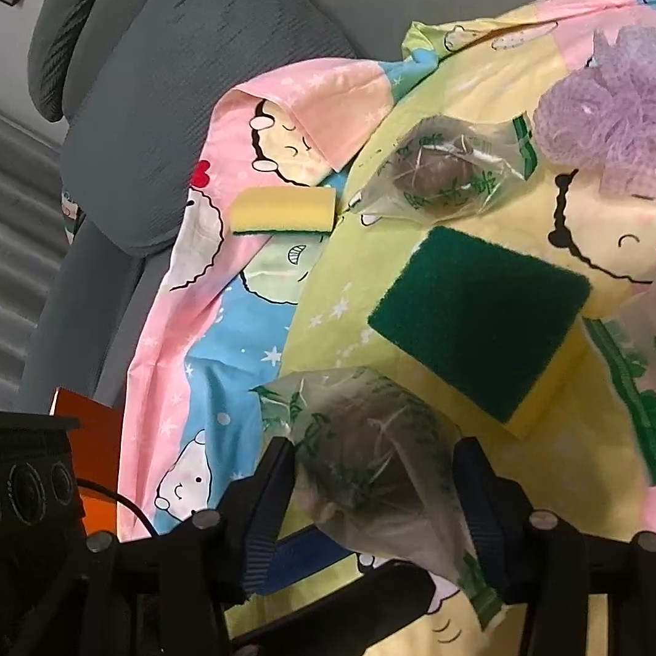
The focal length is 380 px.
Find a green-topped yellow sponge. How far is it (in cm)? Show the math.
Location: (473, 319)
Opposite edges: (434, 374), (520, 253)
Size in the image = sqrt((520 - 434)^2 + (374 - 253)^2) = 148 px
True size: about 6.1 cm
Distance = focal length * true size / size in the image = 380 * 6.1 / 148 = 15.7 cm
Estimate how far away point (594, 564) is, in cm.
6.5
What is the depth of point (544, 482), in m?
0.132
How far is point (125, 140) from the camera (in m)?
0.418
